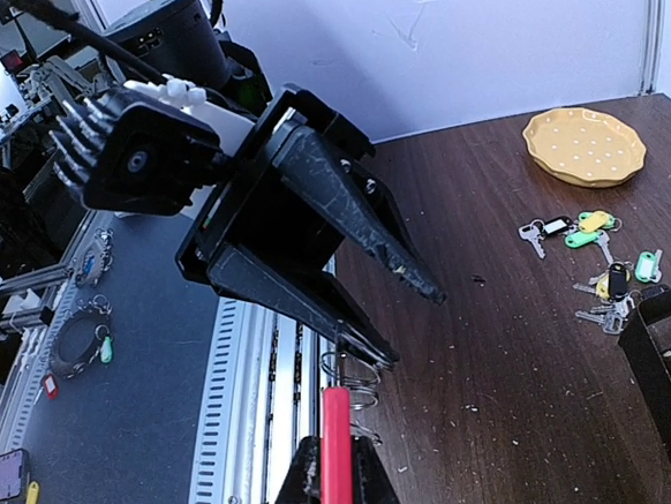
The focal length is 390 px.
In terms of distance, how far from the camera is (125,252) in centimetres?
63.9

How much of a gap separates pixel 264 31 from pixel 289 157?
22.02 inches

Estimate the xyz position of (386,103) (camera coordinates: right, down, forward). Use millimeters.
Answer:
(95, -274, 683)

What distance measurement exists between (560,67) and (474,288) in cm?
52.2

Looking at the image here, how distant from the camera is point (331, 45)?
605 millimetres

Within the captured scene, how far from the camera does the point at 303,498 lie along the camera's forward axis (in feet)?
0.213

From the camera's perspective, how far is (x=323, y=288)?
0.178m

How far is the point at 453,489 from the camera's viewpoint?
0.281m

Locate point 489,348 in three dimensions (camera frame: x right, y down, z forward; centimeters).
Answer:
(15.2, 9.6, 35.9)

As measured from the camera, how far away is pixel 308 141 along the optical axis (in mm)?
144

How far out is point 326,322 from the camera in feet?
0.450

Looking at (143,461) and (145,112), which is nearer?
(145,112)

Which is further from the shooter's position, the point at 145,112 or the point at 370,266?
the point at 370,266

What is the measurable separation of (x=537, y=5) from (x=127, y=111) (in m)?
0.717

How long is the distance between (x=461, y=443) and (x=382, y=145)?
1.595ft

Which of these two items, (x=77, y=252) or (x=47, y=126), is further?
(x=47, y=126)

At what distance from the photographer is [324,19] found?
0.570 meters

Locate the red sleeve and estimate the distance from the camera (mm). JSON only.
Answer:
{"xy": [336, 454], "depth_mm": 69}
